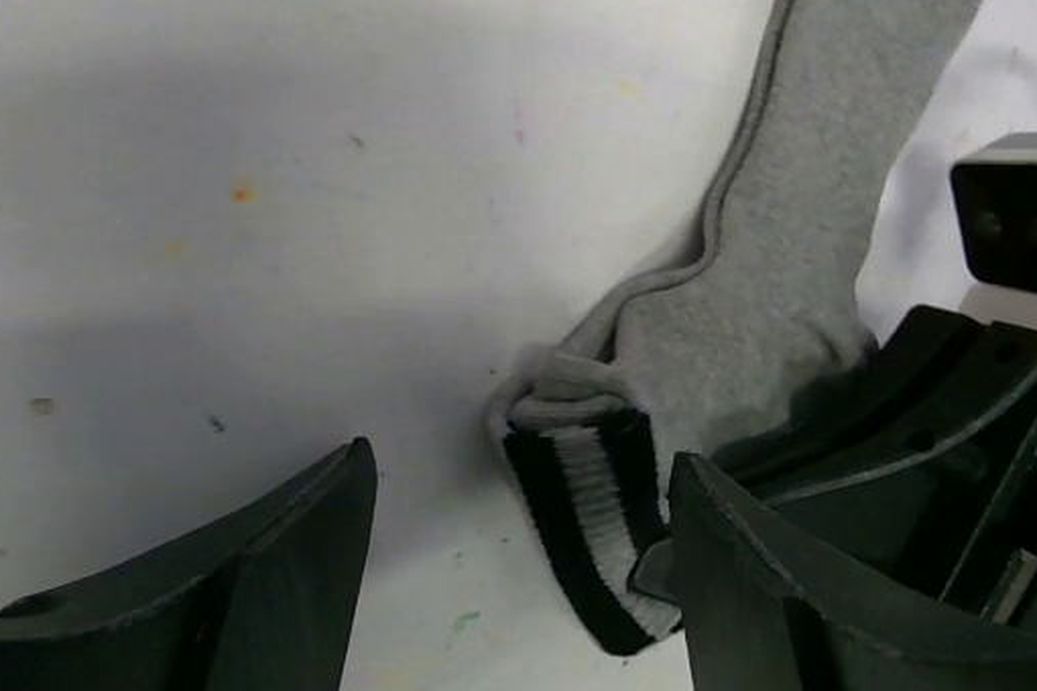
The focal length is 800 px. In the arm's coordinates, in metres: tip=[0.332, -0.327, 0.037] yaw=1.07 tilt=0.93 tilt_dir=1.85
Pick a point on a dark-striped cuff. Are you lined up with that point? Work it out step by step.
Dark-striped cuff: at (592, 525)
Where the gripper would land if lowered vertically: (442, 431)
Error right in the picture ≈ 0.023 m
Error up in the picture ≈ -0.022 m
Picture right, in the arm's axes = (cos(yaw), sin(yaw)) = (cos(1.07), sin(1.07)) = (0.480, 0.877)
Picture up, in the arm's axes = (-sin(yaw), cos(yaw)) = (-0.877, 0.480)
Move = error right × picture right + error up × picture up = 0.023 × (0.480, 0.877) + (-0.022) × (-0.877, 0.480) = (0.030, 0.010) m
Target = tip + move = (0.332, -0.327) + (0.030, 0.010) = (0.362, -0.317) m
Distance to move = √(0.030² + 0.010²) = 0.032 m
Lined up (within 0.02 m)? 0.032 ≥ 0.02, so no
